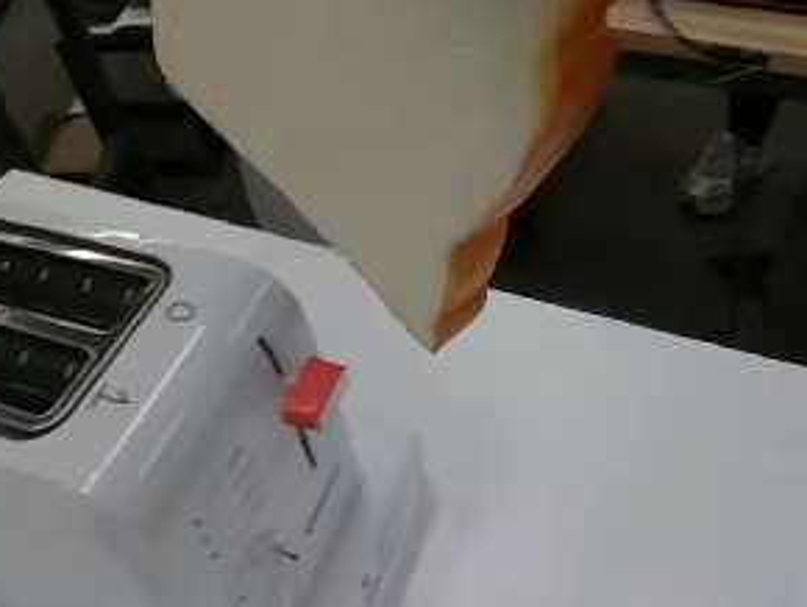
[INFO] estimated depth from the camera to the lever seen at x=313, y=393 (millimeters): 385
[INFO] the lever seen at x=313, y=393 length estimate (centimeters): 3.6
